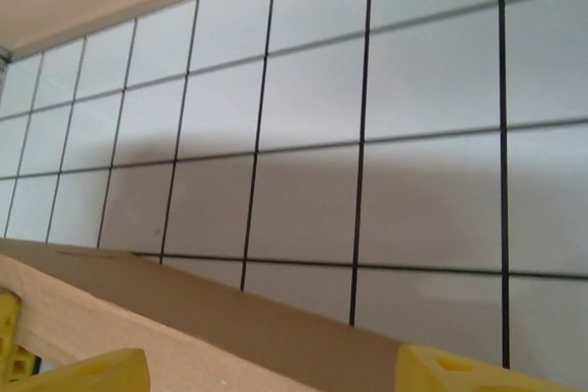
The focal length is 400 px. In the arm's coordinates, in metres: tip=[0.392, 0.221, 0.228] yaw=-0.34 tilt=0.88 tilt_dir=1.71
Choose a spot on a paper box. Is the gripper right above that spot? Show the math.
Paper box: pixel (243, 328)
Spot straight below the gripper: (424, 346)
Error right in the image ~ -0.069 m
Error up in the image ~ 0.013 m
Image right, in the arm's axes = (cos(yaw), sin(yaw)) = (cos(-0.34), sin(-0.34)) = (0.943, -0.333)
Image up, in the arm's axes = (-sin(yaw), cos(yaw)) = (0.333, 0.943)
Move = error right * image right + error up * image up = -0.069 * (0.943, -0.333) + 0.013 * (0.333, 0.943) = (-0.061, 0.035) m
New position = tip + move = (0.392, 0.221) + (-0.061, 0.035) = (0.331, 0.256) m
Distance to move = sqrt((-0.061)**2 + 0.035**2) = 0.070 m
Lined up (within 0.02 m)? 0.070 >= 0.02, so no
